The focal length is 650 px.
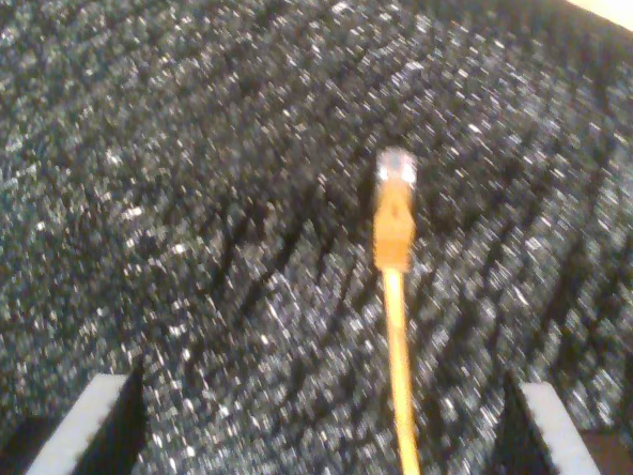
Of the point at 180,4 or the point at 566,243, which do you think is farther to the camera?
the point at 566,243

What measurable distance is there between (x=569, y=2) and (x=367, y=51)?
0.216 feet

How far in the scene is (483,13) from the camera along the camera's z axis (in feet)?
0.676

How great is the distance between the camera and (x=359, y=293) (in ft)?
0.761

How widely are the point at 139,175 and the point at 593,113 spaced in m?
0.152

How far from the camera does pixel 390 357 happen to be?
0.789 feet

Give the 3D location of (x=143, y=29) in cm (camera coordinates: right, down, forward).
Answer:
(-5.4, -6.6, 20.7)

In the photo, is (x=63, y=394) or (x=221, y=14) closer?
(x=221, y=14)

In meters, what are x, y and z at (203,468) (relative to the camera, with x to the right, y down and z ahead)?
(-0.043, 0.088, 0.253)

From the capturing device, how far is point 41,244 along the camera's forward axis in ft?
0.744

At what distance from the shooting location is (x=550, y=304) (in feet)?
0.760

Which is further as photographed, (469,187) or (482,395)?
(482,395)

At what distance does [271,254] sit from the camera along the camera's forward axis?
22.7cm

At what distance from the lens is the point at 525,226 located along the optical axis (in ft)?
0.731

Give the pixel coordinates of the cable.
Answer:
[395,328]

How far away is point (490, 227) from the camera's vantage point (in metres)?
0.223

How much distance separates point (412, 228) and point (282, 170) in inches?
1.92

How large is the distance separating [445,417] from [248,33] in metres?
0.156
